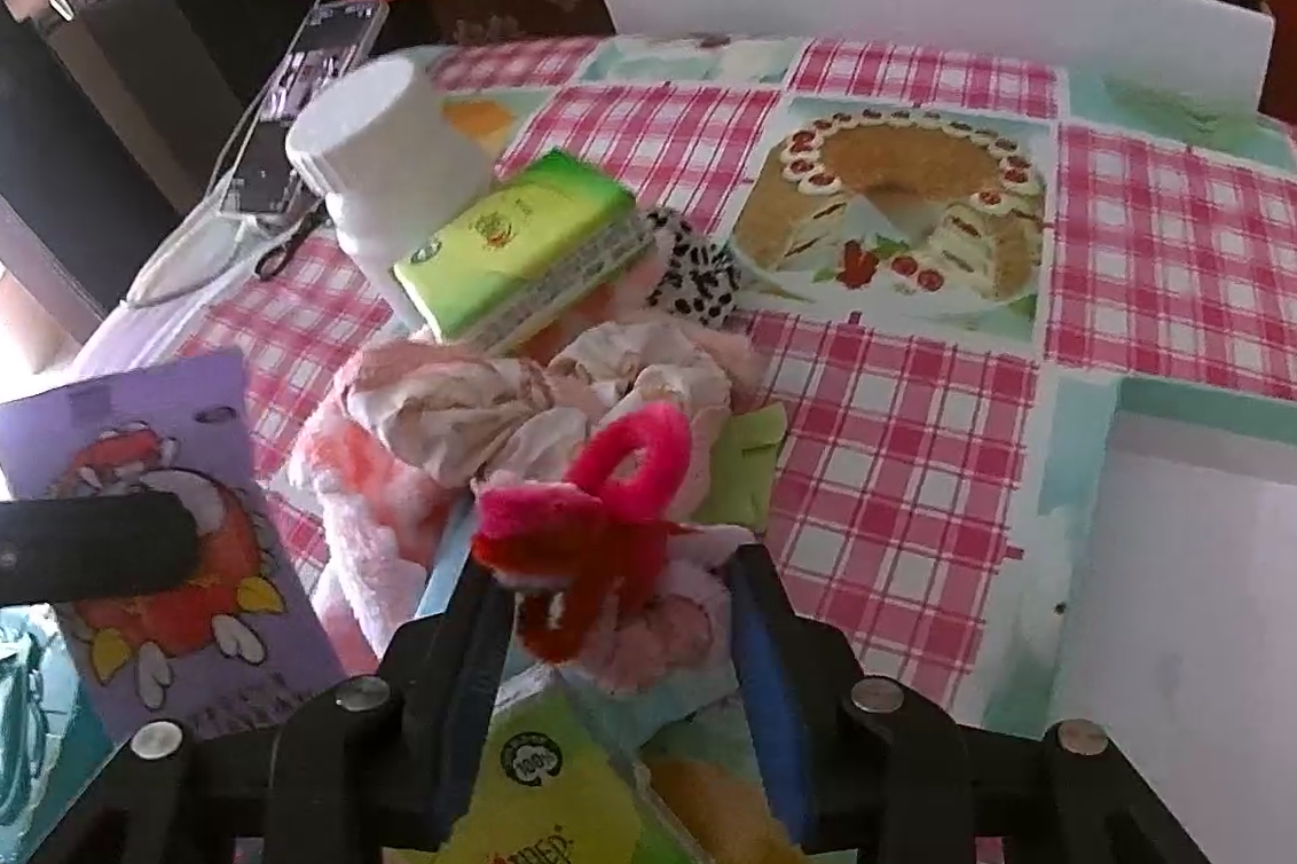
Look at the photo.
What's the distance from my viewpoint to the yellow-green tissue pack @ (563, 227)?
Approx. 7.0 in.
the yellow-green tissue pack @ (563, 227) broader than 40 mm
Yes.
